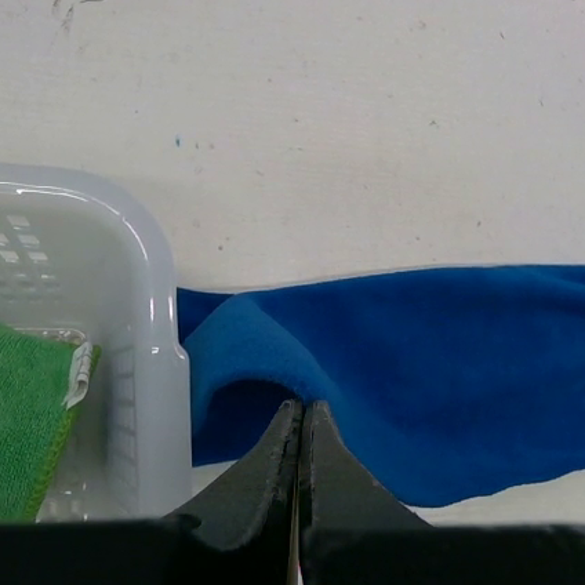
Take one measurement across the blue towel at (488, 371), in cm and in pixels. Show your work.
Physical size: about 12.8 cm
Edges: (472, 267), (506, 485)
Size in the image = sqrt((506 - 472)^2 + (485 - 267)^2) = 221 px
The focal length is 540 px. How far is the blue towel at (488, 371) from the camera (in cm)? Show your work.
Distance from the camera = focal length * physical size / size in the image = 540 * 12.8 / 221 = 31.3 cm
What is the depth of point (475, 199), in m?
0.344
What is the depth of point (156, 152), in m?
0.292
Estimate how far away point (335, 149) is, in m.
0.322
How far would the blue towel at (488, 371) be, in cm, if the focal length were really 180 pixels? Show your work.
Distance from the camera = focal length * physical size / size in the image = 180 * 12.8 / 221 = 10.4 cm
